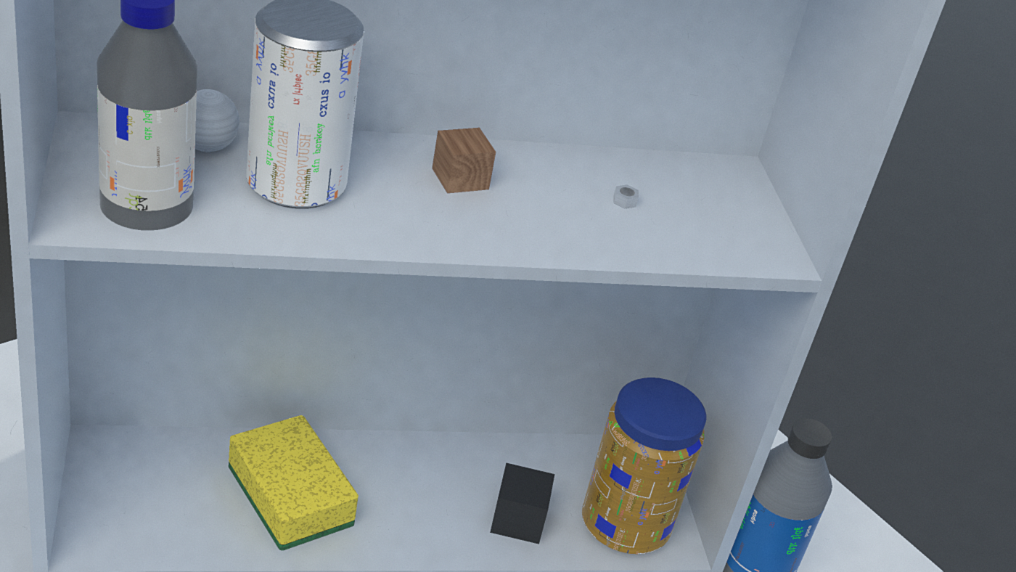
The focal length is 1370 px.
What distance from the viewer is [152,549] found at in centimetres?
102.0

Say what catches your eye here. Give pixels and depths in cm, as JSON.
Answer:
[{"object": "can", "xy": [302, 101], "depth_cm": 83.2}, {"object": "cube", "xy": [522, 503], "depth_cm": 106.4}]

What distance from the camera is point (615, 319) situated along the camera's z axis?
3.671ft

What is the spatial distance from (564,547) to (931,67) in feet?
10.263

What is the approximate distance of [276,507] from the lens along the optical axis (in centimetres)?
102.7

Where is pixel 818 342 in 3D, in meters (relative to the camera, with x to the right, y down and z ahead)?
(0.629, 0.114, 2.766)

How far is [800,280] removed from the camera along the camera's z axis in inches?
36.08

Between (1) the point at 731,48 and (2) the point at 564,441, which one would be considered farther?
(2) the point at 564,441

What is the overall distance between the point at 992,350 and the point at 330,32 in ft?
7.622

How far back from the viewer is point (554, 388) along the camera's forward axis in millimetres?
1158

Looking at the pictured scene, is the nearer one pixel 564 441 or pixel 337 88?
pixel 337 88

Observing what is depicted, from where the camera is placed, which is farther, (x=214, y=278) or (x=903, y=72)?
(x=214, y=278)

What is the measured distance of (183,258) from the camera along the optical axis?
834 mm

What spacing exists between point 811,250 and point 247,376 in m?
0.459

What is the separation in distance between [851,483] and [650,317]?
145.5 centimetres

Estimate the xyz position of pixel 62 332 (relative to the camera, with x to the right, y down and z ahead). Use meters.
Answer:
(-0.332, 0.034, 1.019)

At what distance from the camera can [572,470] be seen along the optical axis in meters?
1.160

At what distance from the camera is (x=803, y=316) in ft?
3.103
